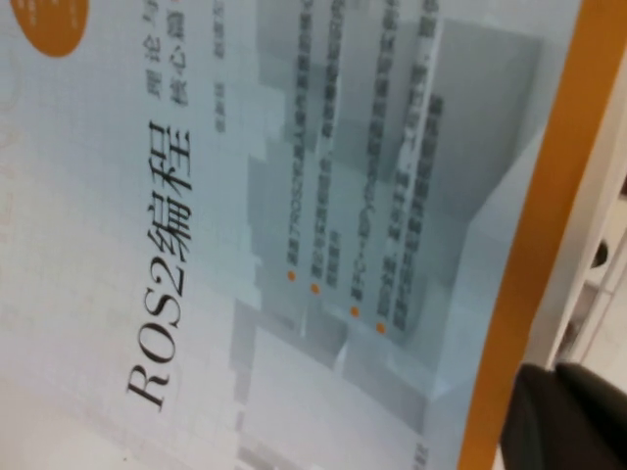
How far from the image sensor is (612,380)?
16.7 centimetres

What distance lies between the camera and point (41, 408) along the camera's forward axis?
11.24 inches

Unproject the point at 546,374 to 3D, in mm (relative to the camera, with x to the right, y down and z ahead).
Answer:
(42, 23, 108)

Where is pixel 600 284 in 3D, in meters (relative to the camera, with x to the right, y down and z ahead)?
(0.081, 0.010, 0.168)

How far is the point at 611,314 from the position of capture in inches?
6.56

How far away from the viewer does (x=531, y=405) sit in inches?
3.93

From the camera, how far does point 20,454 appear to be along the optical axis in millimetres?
291

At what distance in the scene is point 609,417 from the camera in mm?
93

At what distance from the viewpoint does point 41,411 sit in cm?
28.5

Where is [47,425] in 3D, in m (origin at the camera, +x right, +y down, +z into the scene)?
(-0.125, 0.084, 0.284)

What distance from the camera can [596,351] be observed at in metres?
0.17

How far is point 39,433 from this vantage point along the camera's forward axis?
28.6cm
